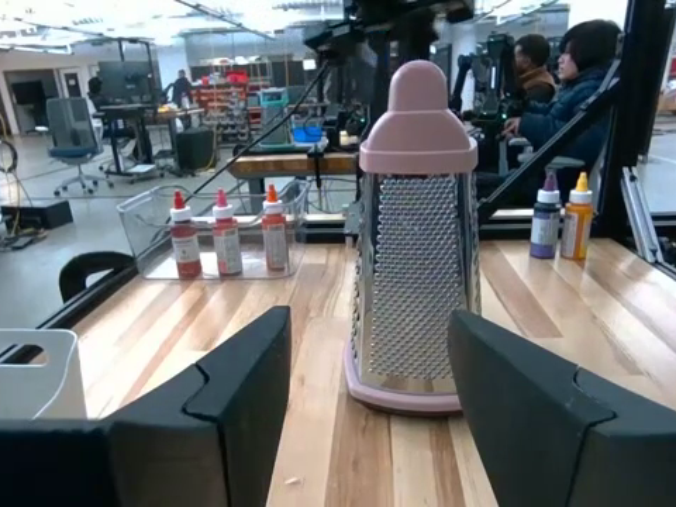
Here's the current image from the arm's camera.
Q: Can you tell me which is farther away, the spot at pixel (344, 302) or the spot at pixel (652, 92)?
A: Ranking the spot at pixel (344, 302) and the spot at pixel (652, 92) by depth, the farther comes out as the spot at pixel (652, 92).
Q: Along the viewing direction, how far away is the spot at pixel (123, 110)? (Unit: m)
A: The camera sees the spot at pixel (123, 110) at a depth of 4.06 m.
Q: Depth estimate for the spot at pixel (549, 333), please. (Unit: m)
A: In this image, the depth of the spot at pixel (549, 333) is roughly 0.47 m.
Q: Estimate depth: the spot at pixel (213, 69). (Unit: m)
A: The spot at pixel (213, 69) has a depth from the camera of 4.26 m.
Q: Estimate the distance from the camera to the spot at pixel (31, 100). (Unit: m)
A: The spot at pixel (31, 100) appears at a camera distance of 4.22 m.
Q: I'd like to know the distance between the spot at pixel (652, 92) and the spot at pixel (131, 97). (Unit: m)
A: Straight-line distance, the spot at pixel (652, 92) to the spot at pixel (131, 97): 4.37 m.
